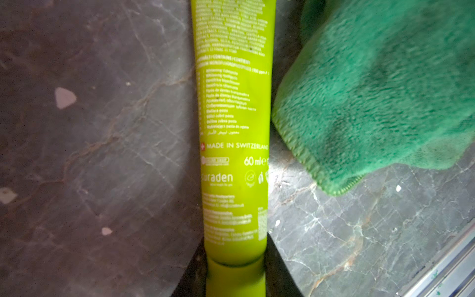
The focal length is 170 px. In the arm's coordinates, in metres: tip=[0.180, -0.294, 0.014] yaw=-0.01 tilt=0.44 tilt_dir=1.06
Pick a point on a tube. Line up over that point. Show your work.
Tube: at (233, 25)
Where the gripper would land: (236, 241)
Error right in the image ~ -0.003 m
Error up in the image ~ 0.105 m
Image right, in the arm's axes = (cos(yaw), sin(yaw)) = (cos(-0.01), sin(-0.01)) = (1.000, -0.010)
Image up, in the arm's axes = (-sin(yaw), cos(yaw)) = (0.010, 1.000)
Move = error right * image right + error up * image up = -0.003 * (1.000, -0.010) + 0.105 * (0.010, 1.000) = (-0.002, 0.105) m
New position = tip + move = (0.180, -0.294) + (-0.002, 0.105) = (0.178, -0.189) m
Distance to move = sqrt((-0.002)**2 + 0.105**2) = 0.105 m
Lined up before moving (within 0.02 m)? 0.105 >= 0.02, so no
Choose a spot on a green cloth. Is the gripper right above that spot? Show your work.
Green cloth: at (375, 101)
Where the gripper would land: (236, 241)
Error right in the image ~ 0.060 m
Error up in the image ~ 0.072 m
Image right, in the arm's axes = (cos(yaw), sin(yaw)) = (cos(-0.01), sin(-0.01)) = (1.000, -0.010)
Image up, in the arm's axes = (-sin(yaw), cos(yaw)) = (0.010, 1.000)
Move = error right * image right + error up * image up = 0.060 * (1.000, -0.010) + 0.072 * (0.010, 1.000) = (0.061, 0.071) m
New position = tip + move = (0.180, -0.294) + (0.061, 0.071) = (0.241, -0.223) m
Distance to move = sqrt(0.061**2 + 0.071**2) = 0.094 m
Lined up (within 0.02 m)? 0.094 >= 0.02, so no
